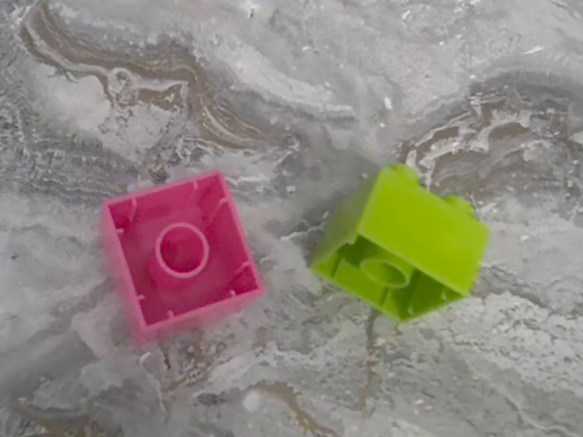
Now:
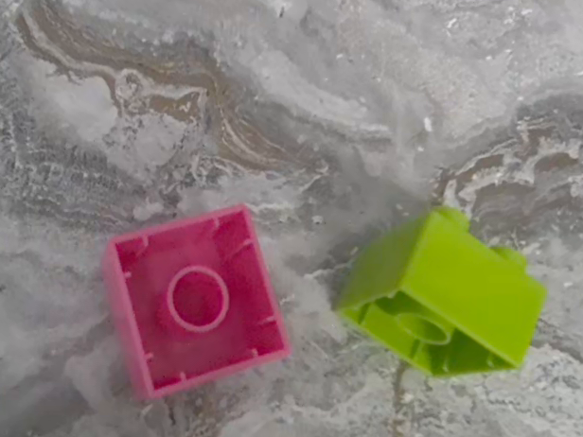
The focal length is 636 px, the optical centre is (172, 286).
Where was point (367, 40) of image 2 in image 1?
[330, 33]
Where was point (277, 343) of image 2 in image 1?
[252, 285]
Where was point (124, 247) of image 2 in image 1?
[116, 209]
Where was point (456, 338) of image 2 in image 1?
[414, 277]
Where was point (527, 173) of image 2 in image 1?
[482, 142]
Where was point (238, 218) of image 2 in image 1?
[214, 182]
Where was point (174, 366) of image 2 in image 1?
[164, 308]
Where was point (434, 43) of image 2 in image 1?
[391, 32]
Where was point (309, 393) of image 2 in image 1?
[290, 340]
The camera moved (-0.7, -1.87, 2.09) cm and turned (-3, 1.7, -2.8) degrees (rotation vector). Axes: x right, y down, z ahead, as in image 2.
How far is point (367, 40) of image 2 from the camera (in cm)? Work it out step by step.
Match in image 1: (330, 33)
Lens distortion: small, but non-square pixels can throw off triangulation
Depth by eye ≈ 18.1 cm
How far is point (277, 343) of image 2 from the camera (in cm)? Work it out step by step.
Match in image 1: (252, 285)
Lens distortion: small
With the camera's turn undone = (252, 285) rotated by (3, -1.7, 2.8) degrees = (234, 255)
Disparity in y = 255 - 343 = -88 px
Pixels from centre = 255 - 286 = -31 px
Depth = (focal length · move down - pixels from centre · move ahead) / disparity = (636 · (-1.87) - (-31) · 2.09) / (-88) = (-1189.32 - (-64.79)) / (-88) = -1124.53 / (-88) = 12.8 cm
